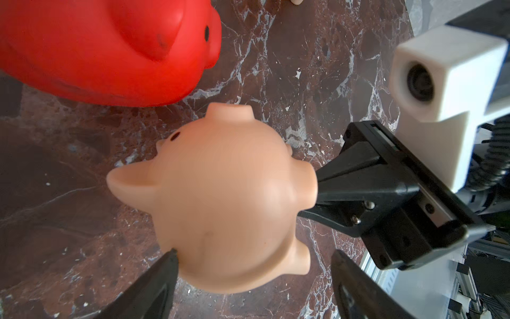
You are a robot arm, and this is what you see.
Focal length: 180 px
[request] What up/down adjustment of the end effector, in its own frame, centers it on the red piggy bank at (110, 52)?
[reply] 0.092 m up
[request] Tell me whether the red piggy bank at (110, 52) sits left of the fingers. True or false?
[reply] True
